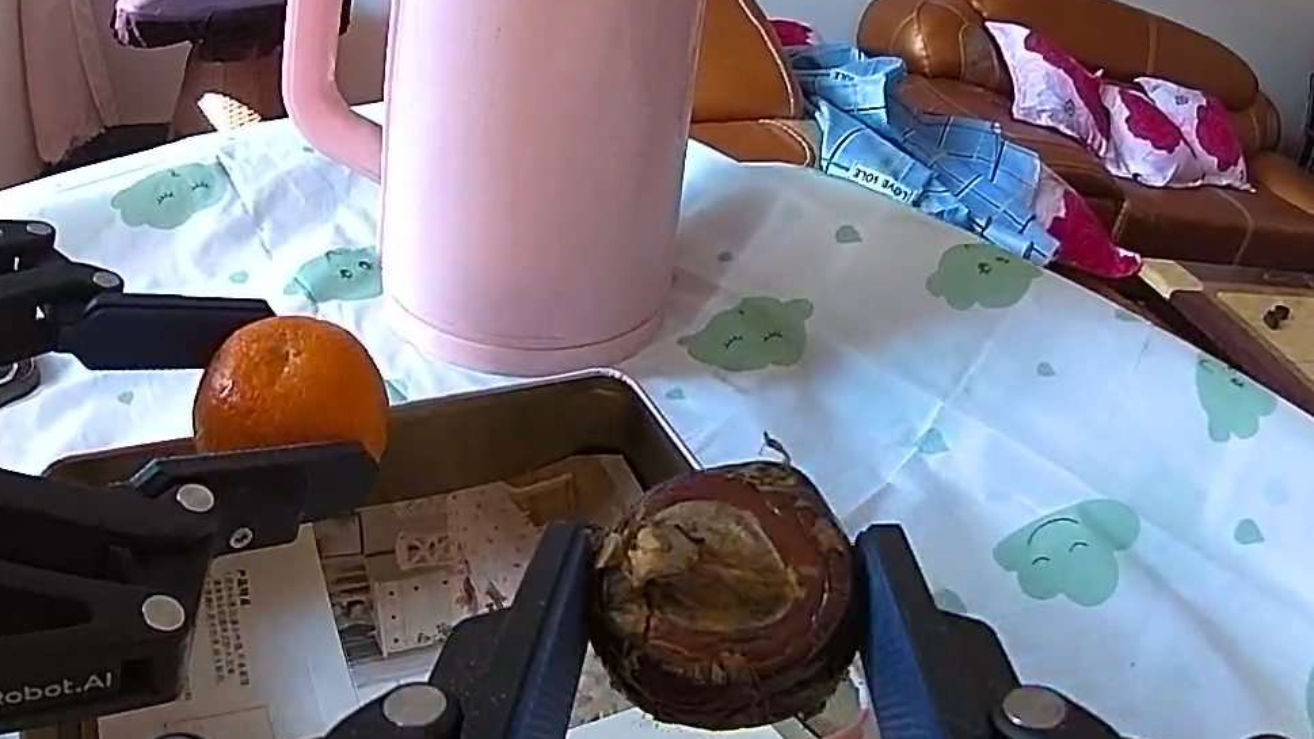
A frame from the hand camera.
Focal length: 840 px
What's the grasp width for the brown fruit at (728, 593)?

3.5 cm

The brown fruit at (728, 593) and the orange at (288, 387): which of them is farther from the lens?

The orange

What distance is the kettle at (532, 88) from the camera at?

29.0 cm

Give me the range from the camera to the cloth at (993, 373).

35.2 cm

